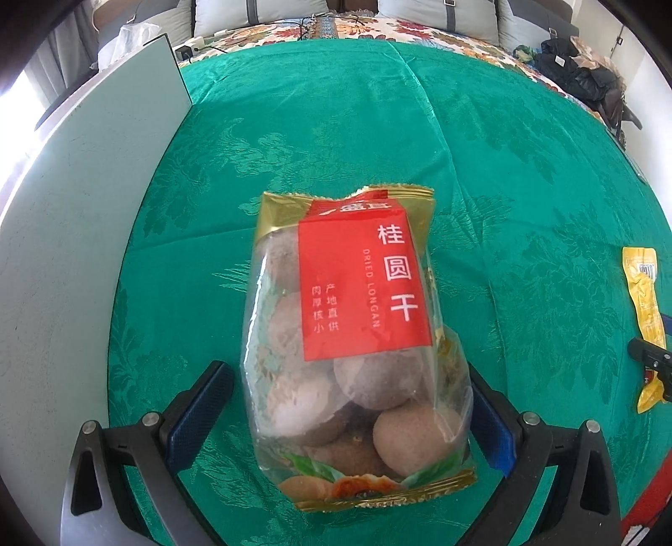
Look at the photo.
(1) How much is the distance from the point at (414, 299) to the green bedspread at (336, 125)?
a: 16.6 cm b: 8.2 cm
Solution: a: 16.6 cm
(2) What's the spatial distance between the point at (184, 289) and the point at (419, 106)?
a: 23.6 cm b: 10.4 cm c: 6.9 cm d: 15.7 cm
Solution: a: 23.6 cm
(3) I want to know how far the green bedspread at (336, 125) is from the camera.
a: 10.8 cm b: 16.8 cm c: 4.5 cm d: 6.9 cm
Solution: b: 16.8 cm
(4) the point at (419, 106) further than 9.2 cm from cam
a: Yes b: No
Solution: a: Yes
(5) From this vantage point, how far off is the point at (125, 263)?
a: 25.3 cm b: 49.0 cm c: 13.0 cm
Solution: c: 13.0 cm
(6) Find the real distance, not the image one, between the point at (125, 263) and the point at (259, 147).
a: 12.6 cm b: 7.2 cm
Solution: a: 12.6 cm
